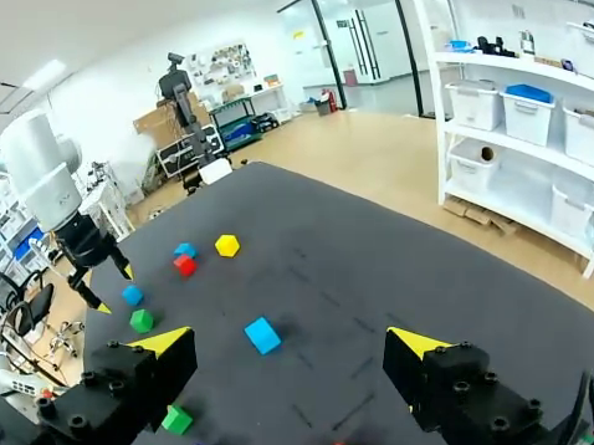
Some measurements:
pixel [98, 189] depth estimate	2069 mm
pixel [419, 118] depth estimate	3097 mm
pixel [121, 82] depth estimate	2853 mm
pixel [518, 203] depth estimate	1114 mm
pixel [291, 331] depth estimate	327 mm
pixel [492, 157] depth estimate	1078 mm
